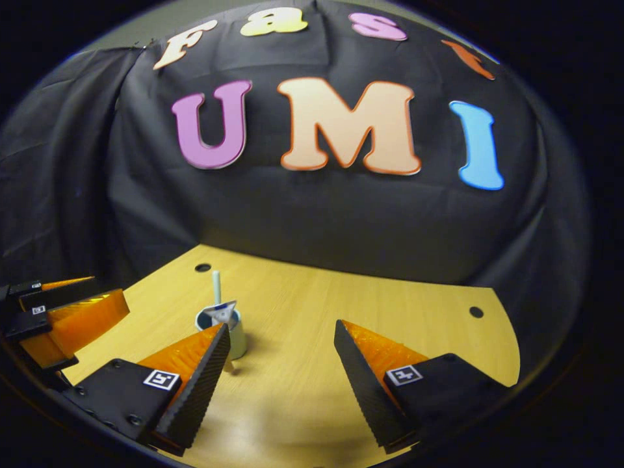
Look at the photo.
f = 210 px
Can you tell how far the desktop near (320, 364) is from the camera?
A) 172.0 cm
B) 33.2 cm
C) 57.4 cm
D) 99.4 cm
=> B) 33.2 cm
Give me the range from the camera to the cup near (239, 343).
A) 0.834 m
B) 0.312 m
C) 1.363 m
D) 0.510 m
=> B) 0.312 m
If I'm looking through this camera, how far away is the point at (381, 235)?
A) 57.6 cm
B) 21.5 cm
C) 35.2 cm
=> A) 57.6 cm
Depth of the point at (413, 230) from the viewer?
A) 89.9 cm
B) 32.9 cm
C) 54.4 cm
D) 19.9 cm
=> C) 54.4 cm
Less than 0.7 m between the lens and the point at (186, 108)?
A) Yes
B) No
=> A) Yes
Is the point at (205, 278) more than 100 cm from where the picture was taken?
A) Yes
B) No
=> B) No
